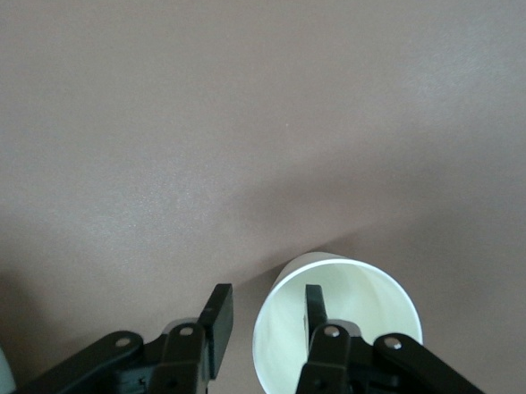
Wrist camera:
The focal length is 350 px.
| the white cup near 362,295 side relative to gripper (left/right) | right |
| forward gap from the fingertips along the gripper's axis to the white cup near 362,295 (centimetres) | 5.5 |
